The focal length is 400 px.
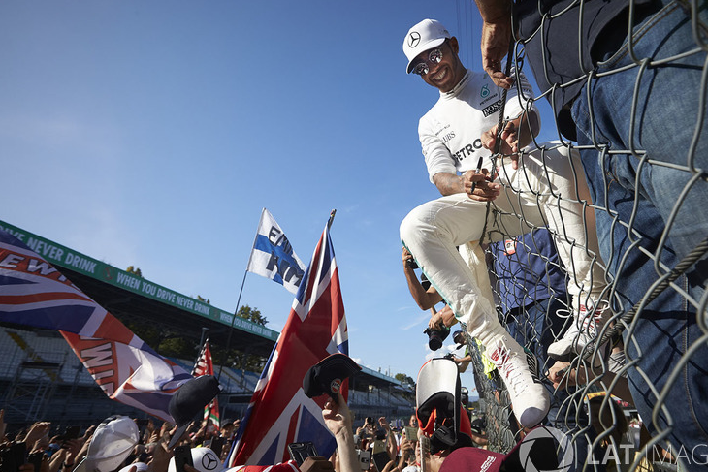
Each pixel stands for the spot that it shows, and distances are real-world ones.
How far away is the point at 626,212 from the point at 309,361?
323 centimetres

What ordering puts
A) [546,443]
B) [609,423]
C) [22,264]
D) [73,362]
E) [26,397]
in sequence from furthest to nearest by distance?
[73,362] > [26,397] > [22,264] > [609,423] > [546,443]

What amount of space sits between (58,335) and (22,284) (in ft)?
55.1

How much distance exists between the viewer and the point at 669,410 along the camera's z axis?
0.78m

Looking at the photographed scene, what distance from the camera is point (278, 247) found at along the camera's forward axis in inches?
352

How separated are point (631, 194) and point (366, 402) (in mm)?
35481

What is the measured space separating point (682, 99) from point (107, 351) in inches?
305

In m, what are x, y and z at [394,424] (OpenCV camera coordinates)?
(2.41, 11.15, 23.24)

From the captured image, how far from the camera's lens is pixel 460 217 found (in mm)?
1926

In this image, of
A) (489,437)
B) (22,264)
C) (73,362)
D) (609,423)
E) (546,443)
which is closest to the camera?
(546,443)

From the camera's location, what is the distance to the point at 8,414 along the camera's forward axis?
1362 cm

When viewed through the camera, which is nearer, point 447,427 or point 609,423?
point 447,427

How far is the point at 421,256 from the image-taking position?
6.06ft

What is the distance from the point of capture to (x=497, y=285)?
270 centimetres

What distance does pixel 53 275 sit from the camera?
5924 millimetres

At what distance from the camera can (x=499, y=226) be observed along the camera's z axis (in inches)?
81.2

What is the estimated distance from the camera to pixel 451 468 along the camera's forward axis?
1.25 metres

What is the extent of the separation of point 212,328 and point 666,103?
21016mm

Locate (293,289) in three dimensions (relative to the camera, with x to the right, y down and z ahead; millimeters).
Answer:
(-1347, 1200, 8913)

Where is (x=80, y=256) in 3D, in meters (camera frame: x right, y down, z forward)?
(-8.95, 0.68, 13.31)

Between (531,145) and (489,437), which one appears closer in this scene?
(531,145)

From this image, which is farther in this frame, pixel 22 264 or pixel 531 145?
pixel 22 264

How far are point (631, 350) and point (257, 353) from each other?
1021 inches
